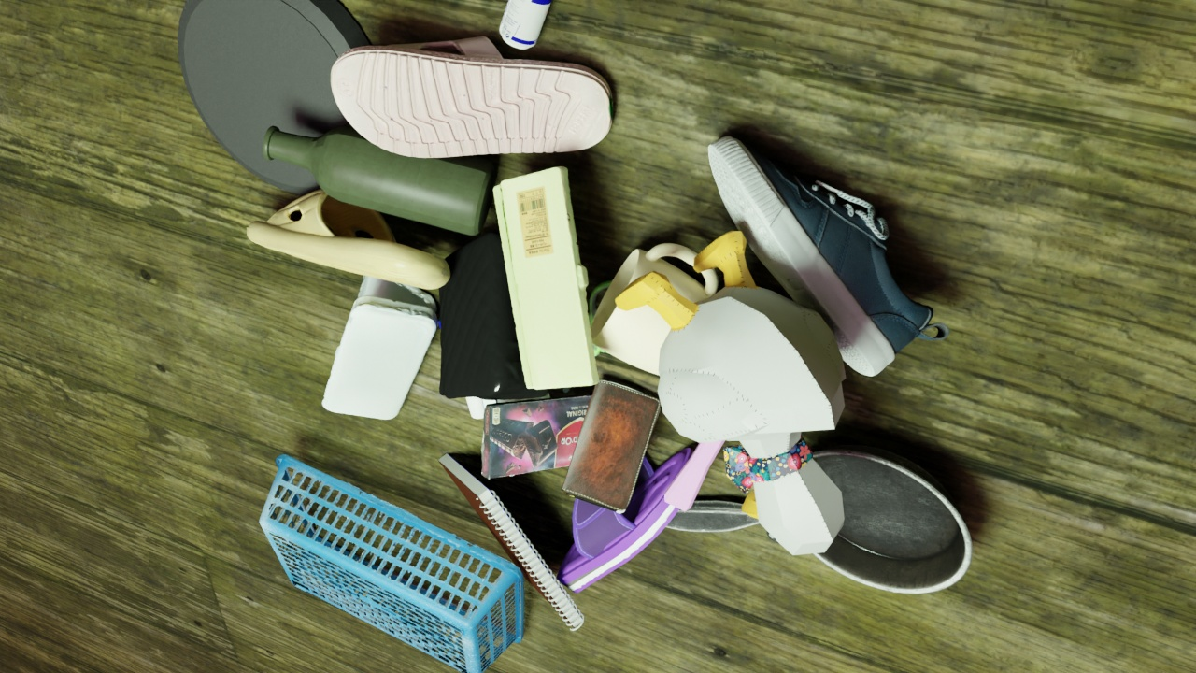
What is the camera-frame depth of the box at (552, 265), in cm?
76.4
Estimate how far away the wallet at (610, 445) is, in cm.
87.5
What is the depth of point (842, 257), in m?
0.643
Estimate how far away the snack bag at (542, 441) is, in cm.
87.7
